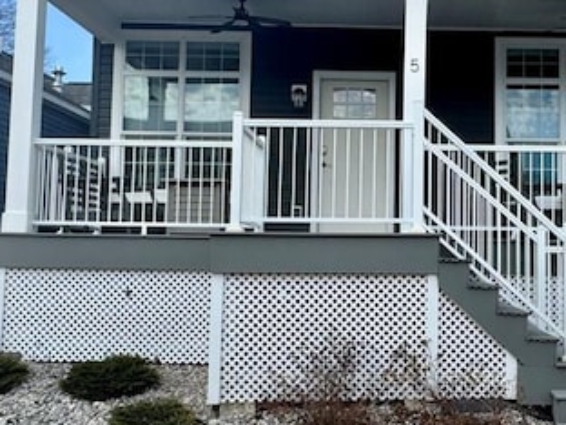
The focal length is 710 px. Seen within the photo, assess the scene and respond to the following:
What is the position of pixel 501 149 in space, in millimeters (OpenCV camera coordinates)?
(2117, -607, 6614)

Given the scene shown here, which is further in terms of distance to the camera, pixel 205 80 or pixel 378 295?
pixel 205 80

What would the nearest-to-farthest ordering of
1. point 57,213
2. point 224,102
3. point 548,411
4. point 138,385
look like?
point 548,411 < point 138,385 < point 57,213 < point 224,102

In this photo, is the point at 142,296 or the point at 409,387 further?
the point at 142,296

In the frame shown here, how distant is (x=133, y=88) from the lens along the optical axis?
9895 millimetres

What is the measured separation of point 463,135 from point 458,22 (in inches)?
59.3

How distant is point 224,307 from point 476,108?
16.9 ft

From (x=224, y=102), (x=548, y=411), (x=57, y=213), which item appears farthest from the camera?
(x=224, y=102)

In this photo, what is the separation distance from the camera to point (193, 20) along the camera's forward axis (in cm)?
965

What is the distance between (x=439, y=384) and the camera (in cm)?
562

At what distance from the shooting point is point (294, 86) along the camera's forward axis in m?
9.53

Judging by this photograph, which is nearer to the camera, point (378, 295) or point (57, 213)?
point (378, 295)

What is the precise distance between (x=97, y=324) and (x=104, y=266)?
0.59 meters

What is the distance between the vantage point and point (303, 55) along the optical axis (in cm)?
966

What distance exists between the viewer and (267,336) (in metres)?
5.86

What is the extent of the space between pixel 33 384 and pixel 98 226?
1585mm

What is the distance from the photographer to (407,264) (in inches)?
224

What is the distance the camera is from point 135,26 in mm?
9846

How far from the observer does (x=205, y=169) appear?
28.4ft

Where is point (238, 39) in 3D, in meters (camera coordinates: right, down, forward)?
(-0.58, -2.36, 9.72)

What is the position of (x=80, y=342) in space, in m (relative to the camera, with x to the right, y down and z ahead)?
(-1.98, 1.29, 7.54)

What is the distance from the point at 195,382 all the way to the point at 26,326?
6.42 feet

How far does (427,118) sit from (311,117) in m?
3.42
